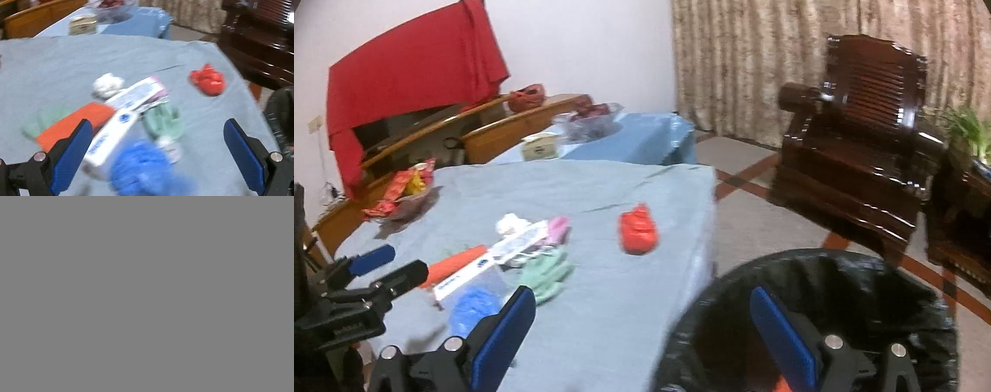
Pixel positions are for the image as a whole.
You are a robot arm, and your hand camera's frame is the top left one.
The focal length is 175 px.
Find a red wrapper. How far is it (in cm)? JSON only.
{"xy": [207, 79], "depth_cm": 38.0}
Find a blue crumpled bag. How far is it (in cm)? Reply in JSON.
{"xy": [149, 175], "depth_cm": 18.1}
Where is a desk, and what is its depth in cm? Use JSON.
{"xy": [49, 64], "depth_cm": 45.9}
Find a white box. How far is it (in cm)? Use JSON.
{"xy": [115, 136], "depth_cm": 21.8}
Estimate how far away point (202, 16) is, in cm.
219.3
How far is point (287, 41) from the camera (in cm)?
128.5
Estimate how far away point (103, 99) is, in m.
0.356
